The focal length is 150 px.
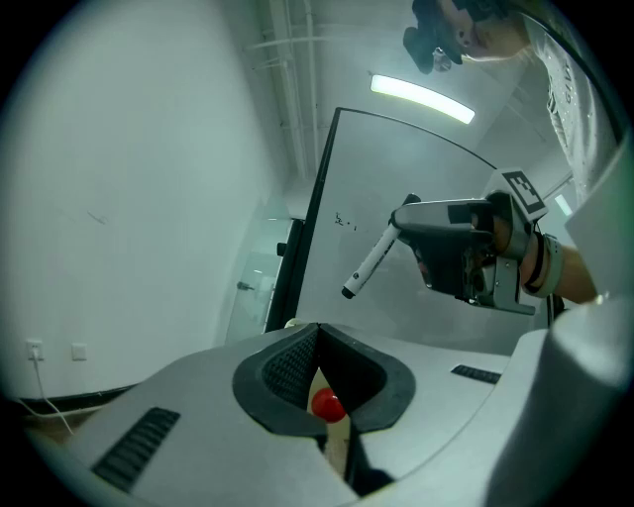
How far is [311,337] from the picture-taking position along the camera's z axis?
0.095 m

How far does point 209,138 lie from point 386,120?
1.551 metres

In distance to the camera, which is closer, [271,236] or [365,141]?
[365,141]

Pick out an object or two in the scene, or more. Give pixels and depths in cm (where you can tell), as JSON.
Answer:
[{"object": "red knob", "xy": [326, 404]}, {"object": "whiteboard", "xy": [417, 178], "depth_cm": 34.4}]

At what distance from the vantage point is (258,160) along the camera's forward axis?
1.899m

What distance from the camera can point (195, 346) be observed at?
4.003ft

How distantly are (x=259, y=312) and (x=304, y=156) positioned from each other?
9.593 ft

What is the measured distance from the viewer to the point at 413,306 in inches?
9.38

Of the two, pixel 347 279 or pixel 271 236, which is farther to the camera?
pixel 271 236

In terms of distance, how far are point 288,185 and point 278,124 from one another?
1.226m

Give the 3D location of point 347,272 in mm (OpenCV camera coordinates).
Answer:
(51, 37, 255)

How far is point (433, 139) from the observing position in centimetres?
45.4

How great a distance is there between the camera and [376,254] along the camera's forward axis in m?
0.148

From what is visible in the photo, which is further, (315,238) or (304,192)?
(304,192)

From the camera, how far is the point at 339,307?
236 millimetres

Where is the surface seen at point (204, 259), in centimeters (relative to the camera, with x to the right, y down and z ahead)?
(-117.5, 8.9, 133.8)

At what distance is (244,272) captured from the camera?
2.052m

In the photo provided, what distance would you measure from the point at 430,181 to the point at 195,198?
1664 mm
